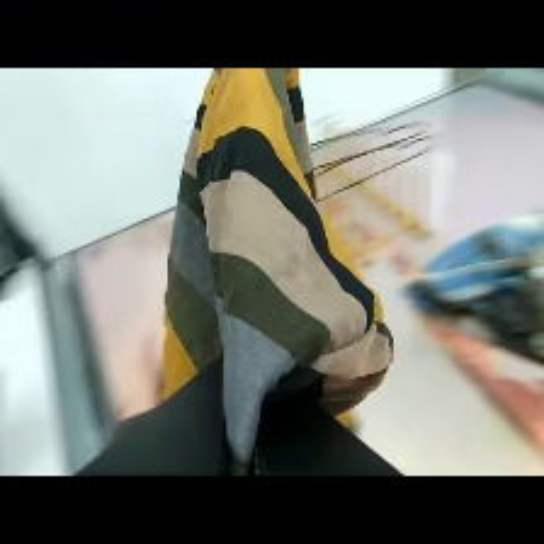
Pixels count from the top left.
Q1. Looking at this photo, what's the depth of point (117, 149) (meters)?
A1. 1.097 m

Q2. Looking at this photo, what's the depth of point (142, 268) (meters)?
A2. 0.997 m

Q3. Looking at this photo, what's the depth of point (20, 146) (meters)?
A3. 1.037 m

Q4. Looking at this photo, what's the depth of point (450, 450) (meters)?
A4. 0.569 m

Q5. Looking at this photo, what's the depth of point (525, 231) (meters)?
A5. 0.748 m

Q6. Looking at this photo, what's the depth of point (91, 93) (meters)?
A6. 1.024 m

